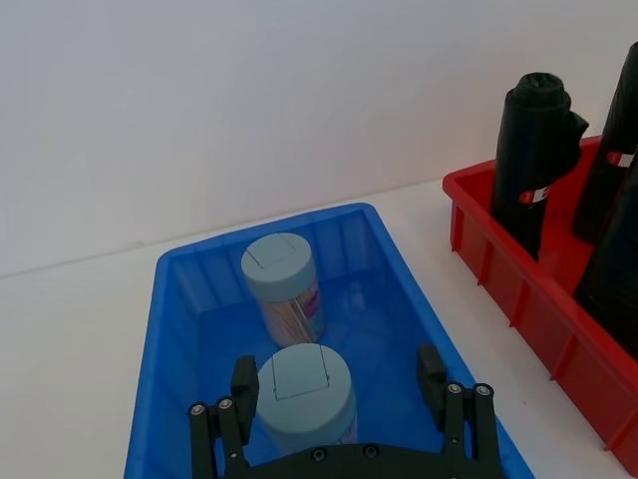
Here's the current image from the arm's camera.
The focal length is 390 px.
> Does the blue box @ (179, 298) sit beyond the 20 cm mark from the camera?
Yes
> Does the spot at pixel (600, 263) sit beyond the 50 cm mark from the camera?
No
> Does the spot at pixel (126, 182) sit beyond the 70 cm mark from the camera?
No
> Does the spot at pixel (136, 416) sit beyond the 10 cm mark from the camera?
Yes
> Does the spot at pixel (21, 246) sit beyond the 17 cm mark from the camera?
Yes
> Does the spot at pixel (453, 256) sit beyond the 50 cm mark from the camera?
No
